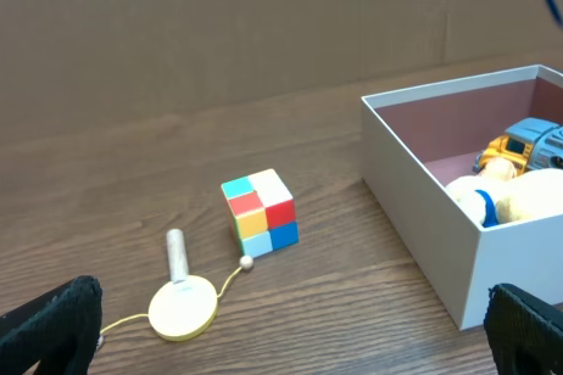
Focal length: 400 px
Input: To bring the colour cube at (x=261, y=206) toward the toy truck, should the gripper drag it leftward in the image?
Output: no
Input: Starting above the colour cube at (x=261, y=206), does the gripper need to move left in the image to reach the toy truck?
Output: no
